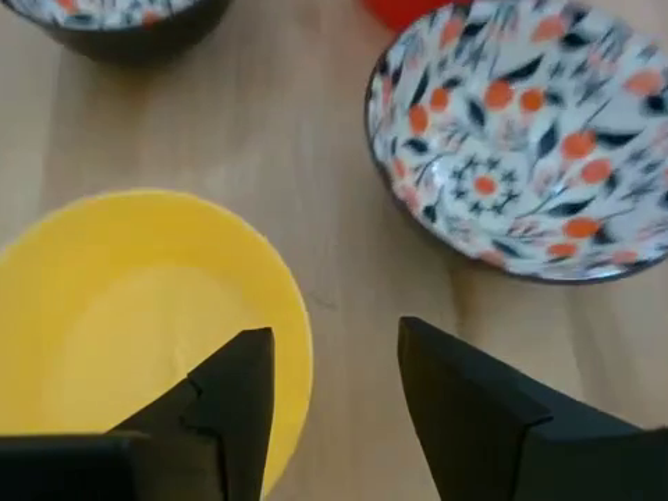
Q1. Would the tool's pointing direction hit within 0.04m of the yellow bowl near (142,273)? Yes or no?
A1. no

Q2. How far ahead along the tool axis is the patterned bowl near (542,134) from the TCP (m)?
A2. 0.111

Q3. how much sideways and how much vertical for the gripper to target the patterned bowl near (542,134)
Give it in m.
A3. right by 0.102 and up by 0.038

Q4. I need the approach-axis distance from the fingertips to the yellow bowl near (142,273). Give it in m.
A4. 0.085

